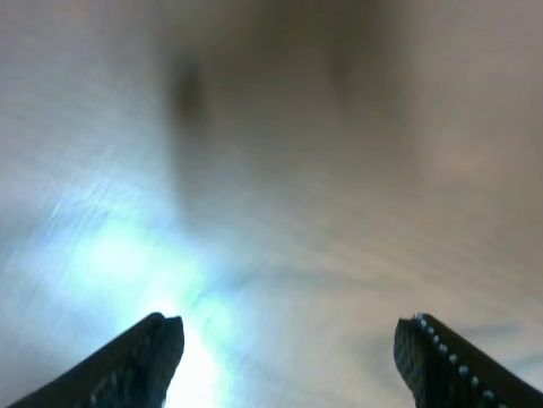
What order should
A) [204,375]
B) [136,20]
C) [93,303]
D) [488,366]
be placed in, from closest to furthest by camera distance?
1. [488,366]
2. [136,20]
3. [93,303]
4. [204,375]

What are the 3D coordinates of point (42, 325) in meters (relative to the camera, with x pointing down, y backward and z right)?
(0.054, -0.168, -0.102)

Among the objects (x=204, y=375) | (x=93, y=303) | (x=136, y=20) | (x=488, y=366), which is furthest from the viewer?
(x=204, y=375)

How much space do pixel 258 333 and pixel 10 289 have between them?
0.11 metres

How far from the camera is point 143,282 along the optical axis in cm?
17.2

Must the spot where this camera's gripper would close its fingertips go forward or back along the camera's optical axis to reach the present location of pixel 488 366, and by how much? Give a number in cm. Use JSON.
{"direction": "back", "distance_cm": 3.0}

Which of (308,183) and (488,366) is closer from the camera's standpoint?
(488,366)

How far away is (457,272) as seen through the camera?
20.7 centimetres

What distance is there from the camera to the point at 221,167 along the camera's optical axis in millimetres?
166

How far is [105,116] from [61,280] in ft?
0.24

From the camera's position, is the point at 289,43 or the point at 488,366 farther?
the point at 289,43

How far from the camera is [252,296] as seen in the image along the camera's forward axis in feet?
0.61

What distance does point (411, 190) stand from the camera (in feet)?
0.61

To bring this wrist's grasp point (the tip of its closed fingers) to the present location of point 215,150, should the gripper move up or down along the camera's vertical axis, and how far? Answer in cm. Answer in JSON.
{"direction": "up", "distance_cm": 5.8}

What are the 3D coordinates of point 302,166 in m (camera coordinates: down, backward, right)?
(-0.018, -0.173, 0.015)

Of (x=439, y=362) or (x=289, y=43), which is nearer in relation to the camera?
(x=439, y=362)

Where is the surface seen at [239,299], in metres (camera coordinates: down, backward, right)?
(0.047, -0.184, -0.016)

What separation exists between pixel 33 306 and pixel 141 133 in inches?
3.55

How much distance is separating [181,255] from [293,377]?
0.10 metres

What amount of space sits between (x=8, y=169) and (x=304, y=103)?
0.408ft

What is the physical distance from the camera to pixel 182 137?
0.16m

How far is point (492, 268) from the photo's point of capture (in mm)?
211

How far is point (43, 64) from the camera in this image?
0.14 meters

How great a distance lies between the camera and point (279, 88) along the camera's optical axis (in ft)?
0.53

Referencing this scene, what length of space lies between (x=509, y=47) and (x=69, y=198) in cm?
22.0

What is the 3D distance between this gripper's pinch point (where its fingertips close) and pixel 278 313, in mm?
98

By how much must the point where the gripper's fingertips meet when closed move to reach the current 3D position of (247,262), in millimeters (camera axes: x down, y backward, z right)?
(-6, -84, -16)
